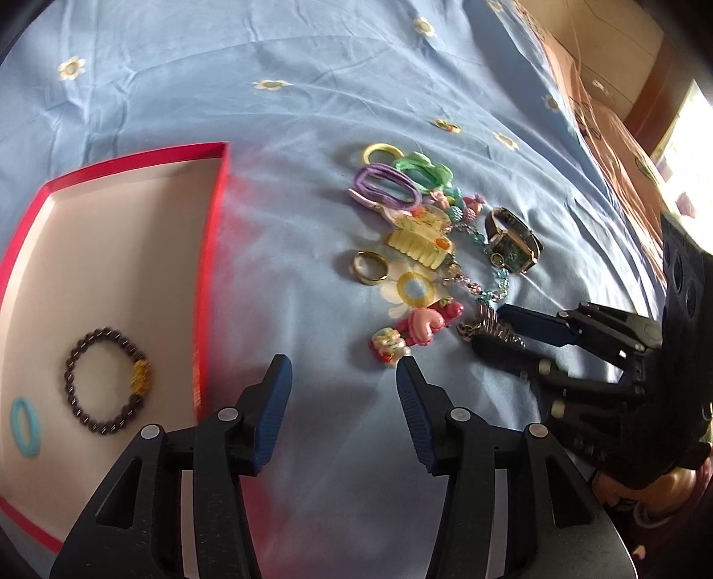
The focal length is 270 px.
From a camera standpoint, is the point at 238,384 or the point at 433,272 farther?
the point at 433,272

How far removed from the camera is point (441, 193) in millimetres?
200

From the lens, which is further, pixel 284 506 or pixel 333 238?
pixel 333 238

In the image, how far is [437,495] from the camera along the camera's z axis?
9.7 centimetres

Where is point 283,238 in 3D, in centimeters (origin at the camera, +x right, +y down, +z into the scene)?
(-3.8, -3.4, 16.7)

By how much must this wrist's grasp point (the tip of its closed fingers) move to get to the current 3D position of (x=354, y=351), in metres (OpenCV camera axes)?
(0.006, -0.005, 0.007)

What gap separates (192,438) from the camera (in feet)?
0.225

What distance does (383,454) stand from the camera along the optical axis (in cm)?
10.9

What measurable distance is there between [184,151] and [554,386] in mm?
286

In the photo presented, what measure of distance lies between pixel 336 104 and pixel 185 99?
188mm

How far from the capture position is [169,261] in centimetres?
14.7

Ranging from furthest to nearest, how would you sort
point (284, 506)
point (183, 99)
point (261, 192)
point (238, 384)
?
1. point (183, 99)
2. point (261, 192)
3. point (238, 384)
4. point (284, 506)

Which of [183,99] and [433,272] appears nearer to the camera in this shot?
[433,272]

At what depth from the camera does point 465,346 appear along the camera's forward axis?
0.476 ft

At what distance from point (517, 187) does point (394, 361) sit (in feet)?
0.748

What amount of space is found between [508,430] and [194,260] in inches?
7.03

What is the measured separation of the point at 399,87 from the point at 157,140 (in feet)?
1.070

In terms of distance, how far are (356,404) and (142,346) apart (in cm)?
11.9

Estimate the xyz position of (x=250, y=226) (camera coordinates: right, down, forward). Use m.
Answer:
(-0.061, -0.043, 0.169)

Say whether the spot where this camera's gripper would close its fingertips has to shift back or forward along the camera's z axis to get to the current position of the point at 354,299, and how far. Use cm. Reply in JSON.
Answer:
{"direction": "forward", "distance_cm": 2.4}

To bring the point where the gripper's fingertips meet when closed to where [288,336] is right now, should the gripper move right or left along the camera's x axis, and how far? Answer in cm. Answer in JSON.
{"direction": "left", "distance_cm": 2.8}

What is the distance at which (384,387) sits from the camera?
0.420ft

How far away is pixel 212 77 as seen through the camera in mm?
252

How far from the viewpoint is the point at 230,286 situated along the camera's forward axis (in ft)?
0.481

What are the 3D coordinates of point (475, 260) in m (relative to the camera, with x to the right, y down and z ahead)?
(0.095, -0.023, 0.183)

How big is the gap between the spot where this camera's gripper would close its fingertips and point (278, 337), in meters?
0.036

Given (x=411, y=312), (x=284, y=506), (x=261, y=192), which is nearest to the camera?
(x=284, y=506)
